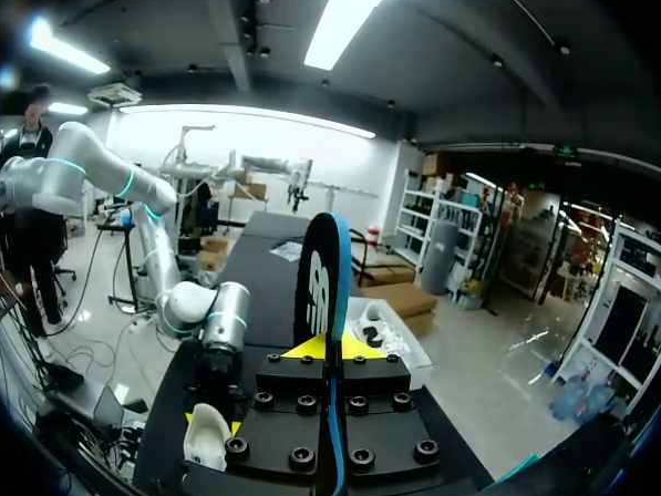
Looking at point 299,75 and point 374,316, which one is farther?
point 299,75

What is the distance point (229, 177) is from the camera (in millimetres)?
1386

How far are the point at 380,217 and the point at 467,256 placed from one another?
2498mm

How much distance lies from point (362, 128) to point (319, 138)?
984mm

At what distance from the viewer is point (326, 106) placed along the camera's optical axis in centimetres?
434.6

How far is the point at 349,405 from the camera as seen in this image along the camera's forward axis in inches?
2.58

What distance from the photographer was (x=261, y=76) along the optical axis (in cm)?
385.6

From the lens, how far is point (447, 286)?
11.152 feet

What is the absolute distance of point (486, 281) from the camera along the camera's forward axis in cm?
295.9

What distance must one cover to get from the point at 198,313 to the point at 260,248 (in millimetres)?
1039

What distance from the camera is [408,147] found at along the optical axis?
4.823 meters

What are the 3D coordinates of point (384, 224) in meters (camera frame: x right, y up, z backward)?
(1.229, 0.544, -5.216)

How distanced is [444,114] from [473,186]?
5.618 feet

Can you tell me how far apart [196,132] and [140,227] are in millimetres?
4752

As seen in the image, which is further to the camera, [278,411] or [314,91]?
[314,91]

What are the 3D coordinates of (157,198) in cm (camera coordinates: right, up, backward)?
(-52.6, 15.1, -56.1)

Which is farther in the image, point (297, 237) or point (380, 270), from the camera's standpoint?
point (380, 270)

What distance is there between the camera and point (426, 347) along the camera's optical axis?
2.012 meters

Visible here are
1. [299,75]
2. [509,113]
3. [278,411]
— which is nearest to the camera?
[278,411]

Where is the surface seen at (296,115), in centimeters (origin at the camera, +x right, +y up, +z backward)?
(-70.9, 269.3, -420.3)

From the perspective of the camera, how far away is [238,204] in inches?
180.06

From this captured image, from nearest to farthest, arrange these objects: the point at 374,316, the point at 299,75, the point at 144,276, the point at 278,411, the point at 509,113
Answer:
the point at 278,411, the point at 374,316, the point at 144,276, the point at 509,113, the point at 299,75

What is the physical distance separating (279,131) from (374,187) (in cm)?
241.6
